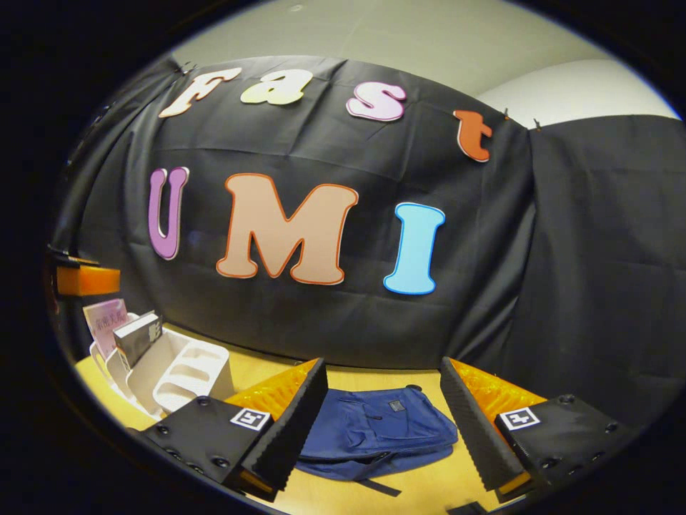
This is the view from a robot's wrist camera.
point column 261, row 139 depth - 557 millimeters
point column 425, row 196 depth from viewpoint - 627 millimeters
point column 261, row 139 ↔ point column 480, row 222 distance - 740 millimeters
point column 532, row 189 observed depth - 638 millimeters
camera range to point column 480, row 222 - 634 millimeters
